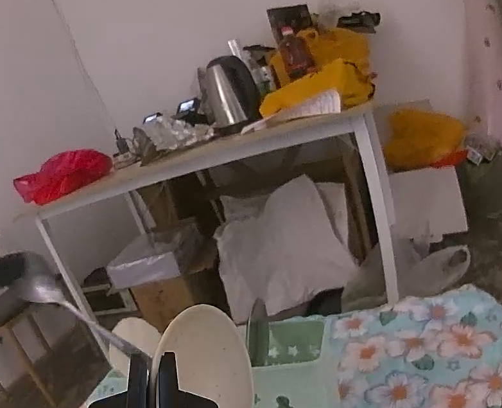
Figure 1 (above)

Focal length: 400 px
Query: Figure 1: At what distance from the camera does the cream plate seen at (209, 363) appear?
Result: 0.13 meters.
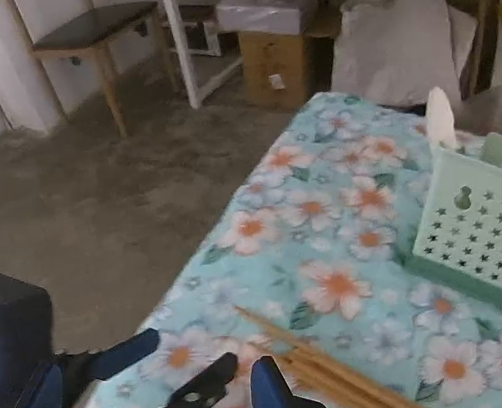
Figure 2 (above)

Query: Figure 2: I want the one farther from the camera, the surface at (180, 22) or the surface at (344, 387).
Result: The surface at (180, 22).
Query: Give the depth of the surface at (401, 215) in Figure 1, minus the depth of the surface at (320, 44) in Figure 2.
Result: 0.21 meters.
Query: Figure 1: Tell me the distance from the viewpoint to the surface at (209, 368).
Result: 0.13 meters.
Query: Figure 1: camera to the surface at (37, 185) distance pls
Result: 1.15 meters.
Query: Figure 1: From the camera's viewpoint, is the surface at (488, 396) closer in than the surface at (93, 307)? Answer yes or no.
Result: Yes.
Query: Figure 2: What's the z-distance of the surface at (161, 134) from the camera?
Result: 1.38 meters.
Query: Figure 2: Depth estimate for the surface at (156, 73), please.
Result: 1.74 meters.
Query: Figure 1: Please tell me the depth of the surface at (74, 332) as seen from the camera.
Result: 1.80 meters.
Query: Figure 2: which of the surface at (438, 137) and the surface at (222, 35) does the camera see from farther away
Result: The surface at (222, 35).
